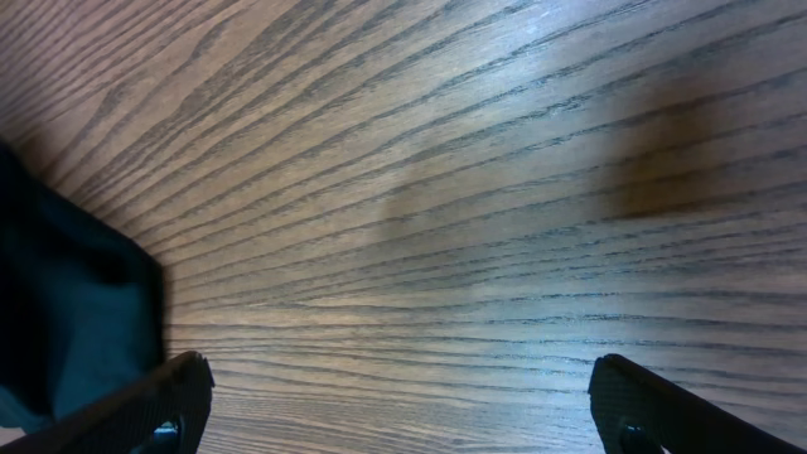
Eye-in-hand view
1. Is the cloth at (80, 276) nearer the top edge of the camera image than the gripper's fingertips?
yes
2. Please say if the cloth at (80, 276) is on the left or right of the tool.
left
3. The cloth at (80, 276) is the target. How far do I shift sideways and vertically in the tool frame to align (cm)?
left: 19.0 cm, down: 5.6 cm
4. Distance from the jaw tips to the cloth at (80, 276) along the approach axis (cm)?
13.3 cm
